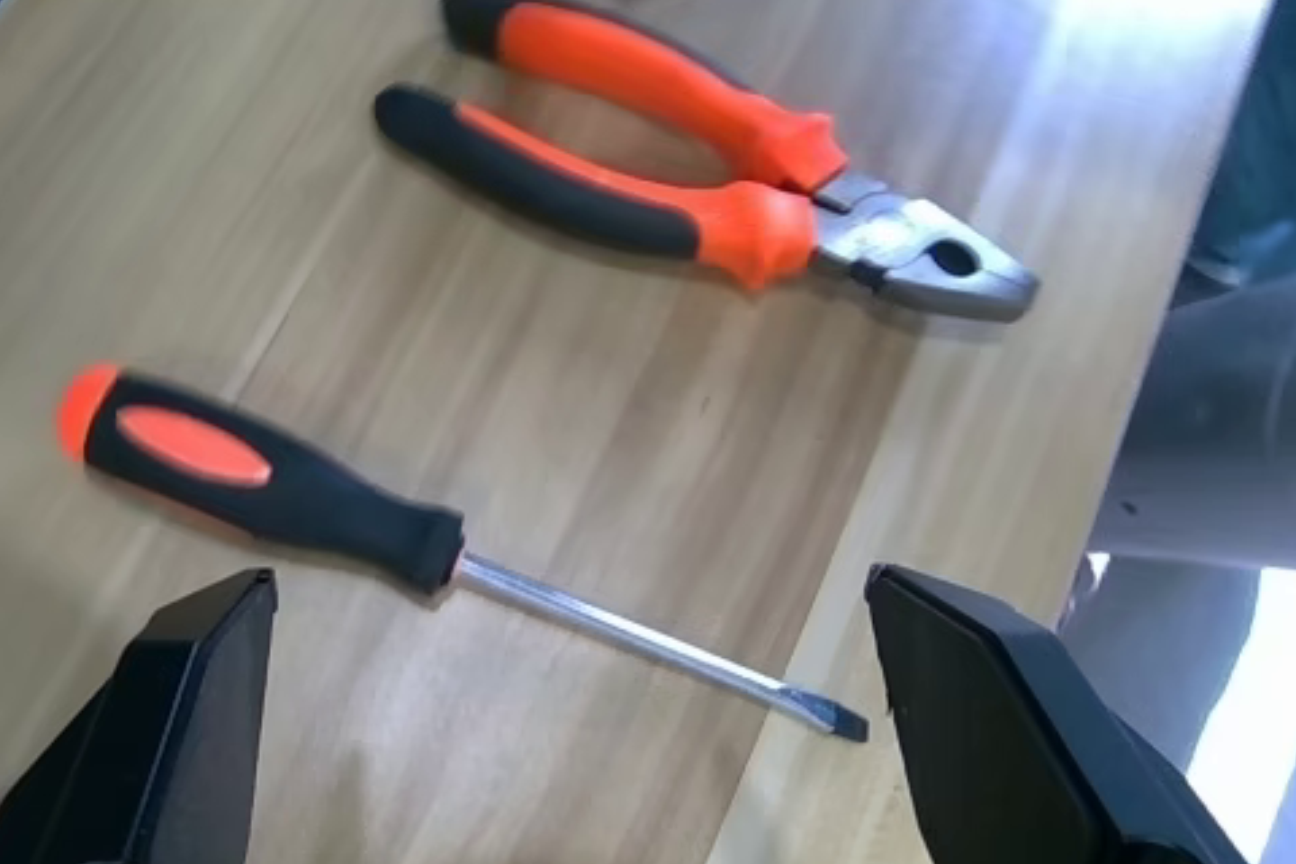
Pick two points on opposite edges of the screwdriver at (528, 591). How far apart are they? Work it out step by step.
Real size: about 19.1 cm
Edges: (66, 397), (865, 733)
Apparent size = sqrt((865 - 66)^2 + (733 - 397)^2) = 867 px
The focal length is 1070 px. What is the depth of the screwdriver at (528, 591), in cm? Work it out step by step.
Depth = focal length * real size / apparent size = 1070 * 19.1 / 867 = 23.6 cm
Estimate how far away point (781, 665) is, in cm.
24.0
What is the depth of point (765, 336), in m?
0.258
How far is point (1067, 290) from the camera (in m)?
0.263
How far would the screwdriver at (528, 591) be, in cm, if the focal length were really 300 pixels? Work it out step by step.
Depth = focal length * real size / apparent size = 300 * 19.1 / 867 = 6.6 cm
